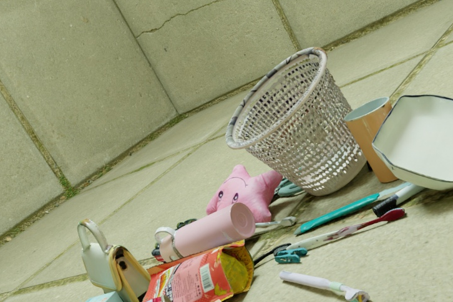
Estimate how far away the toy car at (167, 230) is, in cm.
115.8
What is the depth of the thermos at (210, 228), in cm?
103.8
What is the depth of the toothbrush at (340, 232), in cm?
82.9
